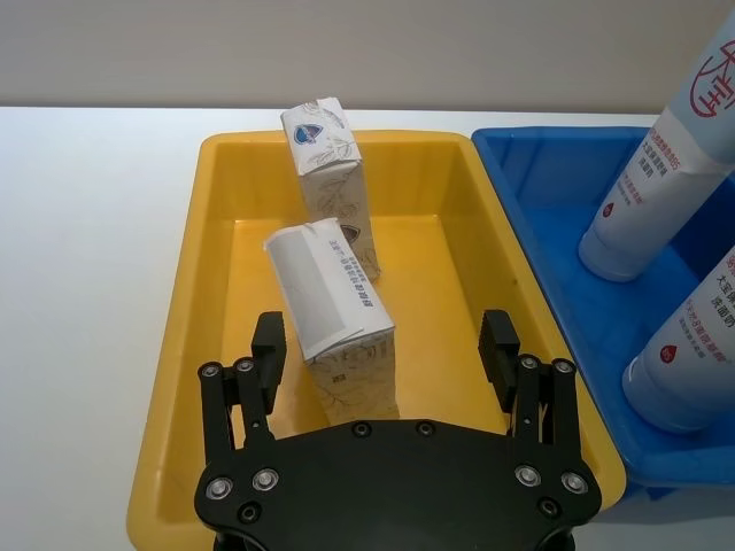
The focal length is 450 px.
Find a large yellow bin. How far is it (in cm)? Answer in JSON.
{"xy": [453, 261], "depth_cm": 33.3}
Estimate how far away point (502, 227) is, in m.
0.260
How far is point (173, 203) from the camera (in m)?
0.357
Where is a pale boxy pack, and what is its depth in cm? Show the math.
Pixel: (325, 152)
Opposite edges: (306, 201), (364, 184)
Size in the image = sqrt((364 - 306)**2 + (201 - 184)**2) = 60 px
True size ~ 3.2 cm
Distance from the camera = focal length * true size / size in the image = 450 * 3.2 / 60 = 24.0 cm
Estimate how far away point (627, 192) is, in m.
0.296
